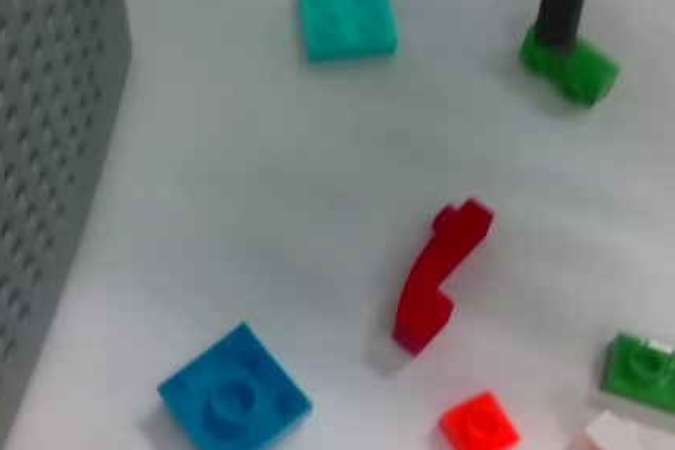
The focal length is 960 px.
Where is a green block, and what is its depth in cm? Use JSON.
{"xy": [571, 67], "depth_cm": 31.8}
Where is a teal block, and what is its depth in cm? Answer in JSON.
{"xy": [347, 15], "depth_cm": 33.4}
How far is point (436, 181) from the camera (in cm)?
31.2
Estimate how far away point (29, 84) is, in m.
0.23
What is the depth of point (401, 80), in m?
0.33
